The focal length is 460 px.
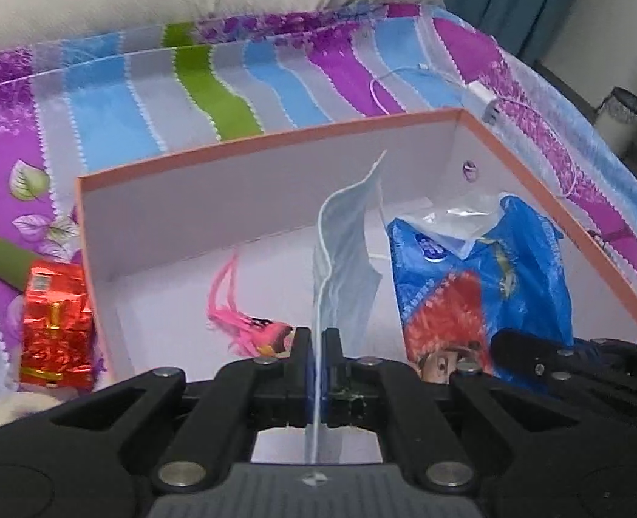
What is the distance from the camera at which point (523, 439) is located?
64 millimetres

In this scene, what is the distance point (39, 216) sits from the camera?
365 millimetres

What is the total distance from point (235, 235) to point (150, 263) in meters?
0.076

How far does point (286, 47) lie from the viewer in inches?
22.78

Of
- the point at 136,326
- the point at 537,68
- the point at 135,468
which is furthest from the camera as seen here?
the point at 537,68

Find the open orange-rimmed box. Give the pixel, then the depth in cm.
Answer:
(258, 141), 31.4 cm

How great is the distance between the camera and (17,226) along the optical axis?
1.147 ft

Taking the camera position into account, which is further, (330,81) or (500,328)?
(330,81)

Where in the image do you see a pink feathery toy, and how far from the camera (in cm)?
(240, 320), 33.8 cm

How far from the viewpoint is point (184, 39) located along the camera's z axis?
1.730 ft

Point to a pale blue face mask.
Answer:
[346, 247]

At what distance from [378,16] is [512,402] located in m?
0.715

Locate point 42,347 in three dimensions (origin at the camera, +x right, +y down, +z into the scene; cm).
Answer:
(-19.5, 6.5, 27.6)

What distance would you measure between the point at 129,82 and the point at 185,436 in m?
0.524

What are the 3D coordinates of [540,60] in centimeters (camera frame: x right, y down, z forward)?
(117.2, -102.7, 202.0)

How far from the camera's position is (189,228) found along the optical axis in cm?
34.7

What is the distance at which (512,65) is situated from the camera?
0.633m

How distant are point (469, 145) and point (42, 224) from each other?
0.403 metres

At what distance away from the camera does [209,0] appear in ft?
1.793

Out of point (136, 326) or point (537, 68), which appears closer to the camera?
point (136, 326)
